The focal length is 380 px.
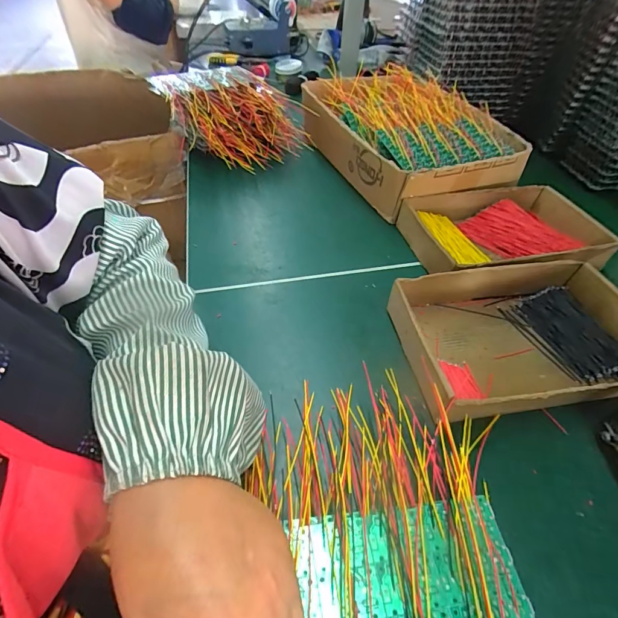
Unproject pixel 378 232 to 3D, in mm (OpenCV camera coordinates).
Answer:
(96, -106, 524)

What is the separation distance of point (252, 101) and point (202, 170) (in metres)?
0.142

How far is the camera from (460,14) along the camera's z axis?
2.094 ft

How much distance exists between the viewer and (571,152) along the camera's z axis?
0.664 meters

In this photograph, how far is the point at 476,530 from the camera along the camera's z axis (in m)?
0.235

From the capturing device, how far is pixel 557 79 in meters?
0.717

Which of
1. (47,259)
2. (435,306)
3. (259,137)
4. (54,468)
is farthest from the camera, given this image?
(259,137)

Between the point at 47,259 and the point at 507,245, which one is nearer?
the point at 47,259

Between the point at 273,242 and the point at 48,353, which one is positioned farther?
the point at 273,242

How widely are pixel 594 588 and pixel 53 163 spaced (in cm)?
44.3

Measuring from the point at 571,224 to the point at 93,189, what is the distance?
54.3 centimetres

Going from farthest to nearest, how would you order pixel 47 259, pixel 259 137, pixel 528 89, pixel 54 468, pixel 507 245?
pixel 528 89 → pixel 259 137 → pixel 507 245 → pixel 47 259 → pixel 54 468

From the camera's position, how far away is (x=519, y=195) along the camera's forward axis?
54.2 centimetres

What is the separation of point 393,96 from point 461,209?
26.0cm

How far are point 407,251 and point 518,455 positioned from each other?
0.884 feet

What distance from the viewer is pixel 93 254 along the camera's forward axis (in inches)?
9.70

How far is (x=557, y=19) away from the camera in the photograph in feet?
2.328

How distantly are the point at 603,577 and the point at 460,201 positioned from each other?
0.429 meters

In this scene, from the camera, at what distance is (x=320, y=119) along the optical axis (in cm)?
63.7

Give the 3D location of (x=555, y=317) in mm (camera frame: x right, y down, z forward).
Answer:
(263, 9, 404)

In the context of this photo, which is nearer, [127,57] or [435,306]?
[435,306]

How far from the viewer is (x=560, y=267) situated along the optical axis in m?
0.418

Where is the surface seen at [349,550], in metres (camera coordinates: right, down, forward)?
(0.024, 0.145, 0.227)
